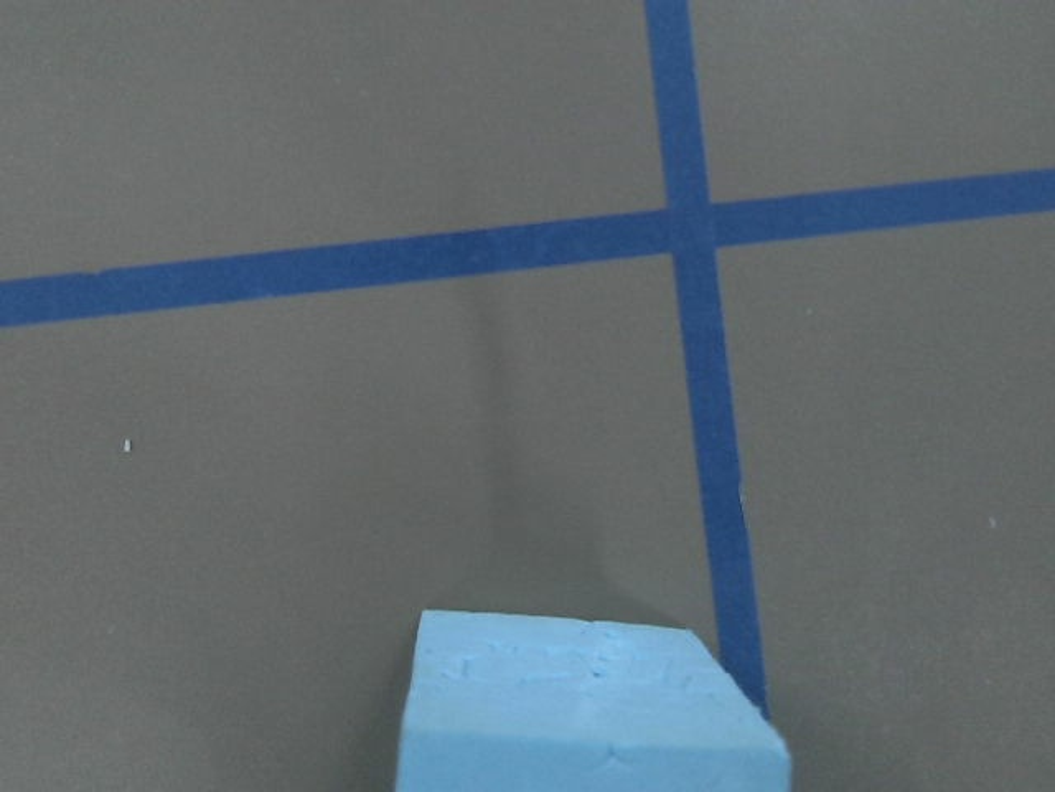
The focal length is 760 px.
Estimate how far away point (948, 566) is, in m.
0.18
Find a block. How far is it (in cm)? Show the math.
Position in the image: (521, 702)
Edge pixels: (407, 701), (747, 701)
Span in the image = 747 - 407 = 340 px
True span ~ 6.0 cm
Distance from the camera = focal length * true span / span in the image = 760 * 6.0 / 340 = 13.4 cm
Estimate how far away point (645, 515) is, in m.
0.18
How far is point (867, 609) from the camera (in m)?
0.18
